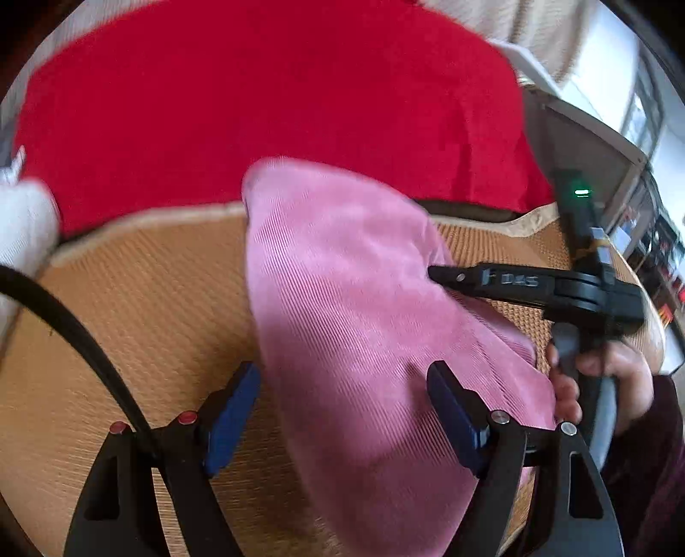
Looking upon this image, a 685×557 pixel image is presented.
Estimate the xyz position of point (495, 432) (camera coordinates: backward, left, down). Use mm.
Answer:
(-64, -50, 45)

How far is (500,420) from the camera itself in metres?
0.07

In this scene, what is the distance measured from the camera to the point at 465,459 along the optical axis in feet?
0.22

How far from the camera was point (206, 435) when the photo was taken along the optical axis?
66mm

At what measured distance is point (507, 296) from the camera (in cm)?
13.8

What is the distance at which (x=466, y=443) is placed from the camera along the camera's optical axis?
0.07 meters

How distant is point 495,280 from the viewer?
5.63 inches

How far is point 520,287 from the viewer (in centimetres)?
13.4

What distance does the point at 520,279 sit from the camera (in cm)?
13.4
